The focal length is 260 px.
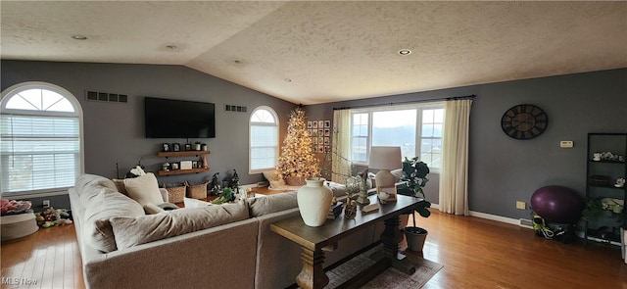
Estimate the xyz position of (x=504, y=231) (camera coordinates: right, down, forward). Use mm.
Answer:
(2767, 1266, 3840)

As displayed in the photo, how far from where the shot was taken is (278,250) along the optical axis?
2051 millimetres

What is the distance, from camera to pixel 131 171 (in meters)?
4.73

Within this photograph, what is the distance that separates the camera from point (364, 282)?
7.98 feet

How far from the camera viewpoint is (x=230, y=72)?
5.52 m

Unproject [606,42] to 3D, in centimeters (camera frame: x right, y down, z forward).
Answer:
(316, -110, 284)

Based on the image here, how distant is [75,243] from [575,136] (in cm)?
674

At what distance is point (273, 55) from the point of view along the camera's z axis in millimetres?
4203

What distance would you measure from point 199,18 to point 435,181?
464cm

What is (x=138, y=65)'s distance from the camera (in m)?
4.94

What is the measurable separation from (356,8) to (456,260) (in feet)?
9.56

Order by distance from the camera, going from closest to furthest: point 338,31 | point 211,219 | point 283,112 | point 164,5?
point 211,219 → point 164,5 → point 338,31 → point 283,112

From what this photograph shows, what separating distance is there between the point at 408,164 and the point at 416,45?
1498 mm

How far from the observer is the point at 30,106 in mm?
4074

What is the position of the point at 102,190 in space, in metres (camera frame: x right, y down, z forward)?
(-1.77, 0.39, 2.22)

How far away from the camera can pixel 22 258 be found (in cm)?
286

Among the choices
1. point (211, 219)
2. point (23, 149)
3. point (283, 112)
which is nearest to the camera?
point (211, 219)

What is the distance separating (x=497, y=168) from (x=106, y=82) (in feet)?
22.3

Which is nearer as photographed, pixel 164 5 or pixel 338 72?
pixel 164 5

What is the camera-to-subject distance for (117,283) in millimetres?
1364

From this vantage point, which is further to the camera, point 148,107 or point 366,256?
point 148,107

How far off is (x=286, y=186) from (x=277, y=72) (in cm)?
299
